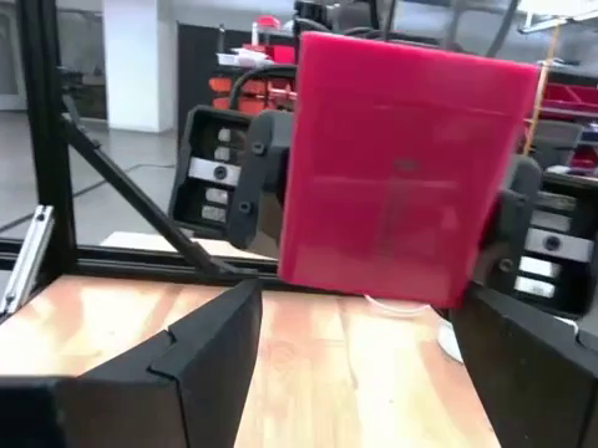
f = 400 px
> would the block located at (408, 168) be more than 30 millimetres across
(Y/N)
Y
> what depth is the block located at (408, 168) at
83 millimetres
